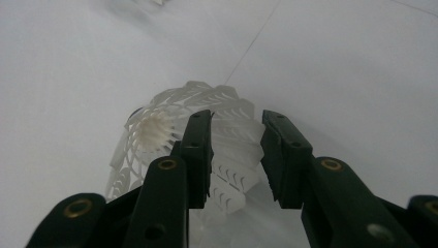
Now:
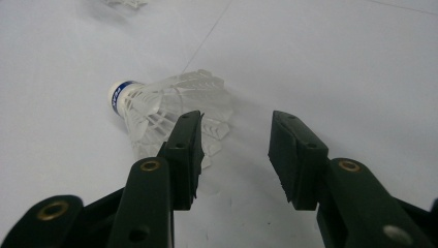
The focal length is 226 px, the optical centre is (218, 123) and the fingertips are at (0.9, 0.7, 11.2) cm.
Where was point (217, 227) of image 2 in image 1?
out of view
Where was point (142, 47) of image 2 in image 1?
[168, 55]
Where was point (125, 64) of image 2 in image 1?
[148, 77]
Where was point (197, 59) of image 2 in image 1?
[235, 79]
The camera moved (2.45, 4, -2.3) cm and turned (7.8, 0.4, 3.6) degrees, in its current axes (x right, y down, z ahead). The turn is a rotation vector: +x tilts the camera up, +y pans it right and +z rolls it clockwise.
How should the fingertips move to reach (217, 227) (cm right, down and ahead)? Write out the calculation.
Same point in image 1: out of view, so can't triangulate
Estimated depth ≈ 12.6 cm
Right of the camera = (x - centre x) * depth / focal length = (217 - 218) * 12.6 / 226 = -0.1 cm
Down from the camera = (y - centre y) * depth / focal length = (227 - 123) * 12.6 / 226 = 5.8 cm
Offset = (right, down, depth) - fingertips = (-0.1, 5.8, 12.6) - (0.9, 0.7, 11.2) = (-1.0, 5.1, 1.4) cm
Between the fingers? no
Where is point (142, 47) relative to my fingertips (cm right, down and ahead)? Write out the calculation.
Same point in image 1: (168, 55)
Lens distortion: small
Without the rotation = (168, 55) rotated by (-7.8, -0.4, -3.6) degrees = (165, 91)
Parallax in y = 91 - 47 = 44 px
Pixels from centre = 91 - 123 = -32 px
Depth = (focal length * move down - pixels from centre * move ahead) / parallax = (226 * 4 - (-32) * (-2.3)) / 44 = (904 - 73.6) / 44 = 830.4 / 44 = 18.9 cm
Right of the camera ≈ -6.5 cm
Down from the camera ≈ -6.5 cm
Offset = (right, down, depth) - fingertips = (-6.5, -6.5, 18.9) - (0.9, 0.7, 11.2) = (-7.4, -7.2, 7.7) cm
Between the fingers? no
